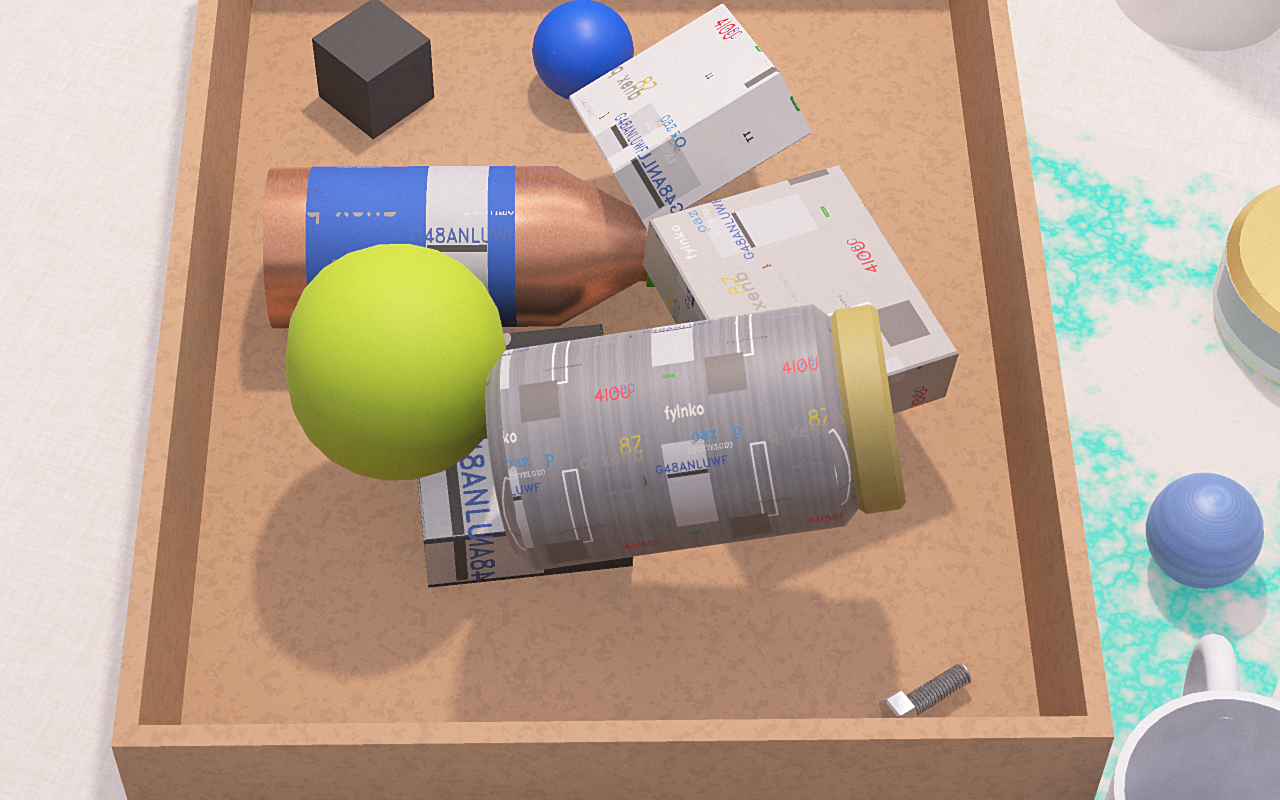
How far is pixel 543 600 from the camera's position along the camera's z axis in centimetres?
89.1

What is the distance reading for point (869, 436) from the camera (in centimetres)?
79.3

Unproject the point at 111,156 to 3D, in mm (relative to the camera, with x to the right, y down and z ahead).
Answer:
(-206, -95, 1014)

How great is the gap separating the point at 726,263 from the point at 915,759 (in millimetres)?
199

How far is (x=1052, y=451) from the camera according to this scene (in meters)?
0.843

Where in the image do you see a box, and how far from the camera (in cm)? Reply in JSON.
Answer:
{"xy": [690, 115], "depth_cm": 91.6}

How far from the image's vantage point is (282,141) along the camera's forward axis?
3.334ft

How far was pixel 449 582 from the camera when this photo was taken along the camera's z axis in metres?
0.891

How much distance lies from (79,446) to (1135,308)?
393mm

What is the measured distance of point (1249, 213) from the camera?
958 mm

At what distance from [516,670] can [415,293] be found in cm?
13.5

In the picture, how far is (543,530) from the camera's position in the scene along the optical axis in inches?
31.75

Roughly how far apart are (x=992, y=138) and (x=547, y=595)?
239mm

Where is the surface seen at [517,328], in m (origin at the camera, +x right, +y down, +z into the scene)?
(-0.045, -0.026, 0.962)

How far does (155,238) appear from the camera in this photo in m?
0.990

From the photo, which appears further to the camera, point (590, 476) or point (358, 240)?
point (358, 240)

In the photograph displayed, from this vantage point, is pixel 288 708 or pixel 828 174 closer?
pixel 288 708

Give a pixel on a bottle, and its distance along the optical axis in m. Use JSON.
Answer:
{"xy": [463, 213], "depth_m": 0.919}

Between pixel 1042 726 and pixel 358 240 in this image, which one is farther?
pixel 358 240
